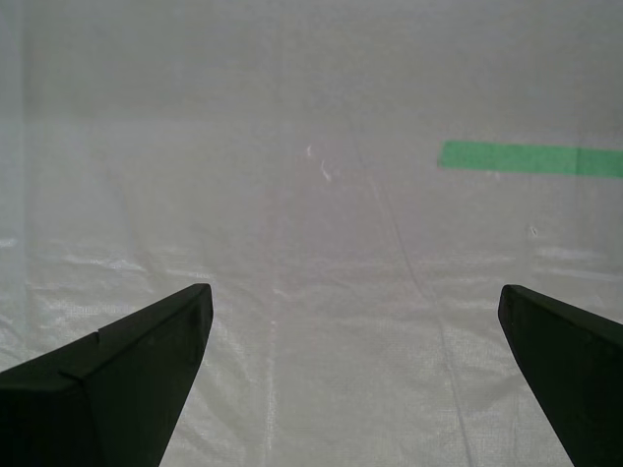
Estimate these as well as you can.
<question>Pixel [88, 303] — depth? No need to be exact. Spell it out.</question>
<answer>Twenty-seven centimetres.</answer>
<question>Guess how far pixel [577, 410] is from the lens. No need to be exact. Spell it out.</question>
<answer>Eight centimetres.</answer>
<question>Let me know the depth of pixel [441, 215]. No need to be exact. Spell it out.</question>
<answer>Twenty-six centimetres.</answer>
<question>Estimate how far from the lens pixel [546, 449] is. No need to be exact. Spell it out.</question>
<answer>Twenty-seven centimetres.</answer>
